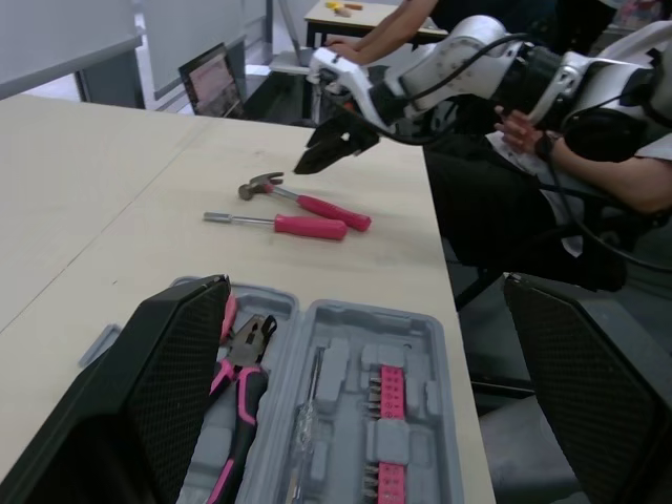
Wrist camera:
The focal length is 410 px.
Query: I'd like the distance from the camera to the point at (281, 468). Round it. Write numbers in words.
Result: Ten inches
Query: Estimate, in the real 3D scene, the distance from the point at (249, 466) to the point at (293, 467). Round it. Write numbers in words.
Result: One inch
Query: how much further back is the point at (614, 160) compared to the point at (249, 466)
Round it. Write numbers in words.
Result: Five inches
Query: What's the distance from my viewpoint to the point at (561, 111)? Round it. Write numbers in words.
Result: Fifteen inches
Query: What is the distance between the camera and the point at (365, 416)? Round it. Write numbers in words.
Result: Twelve inches
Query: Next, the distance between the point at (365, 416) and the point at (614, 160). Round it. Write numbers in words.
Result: Twelve inches
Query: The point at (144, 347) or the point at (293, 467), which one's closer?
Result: The point at (144, 347)
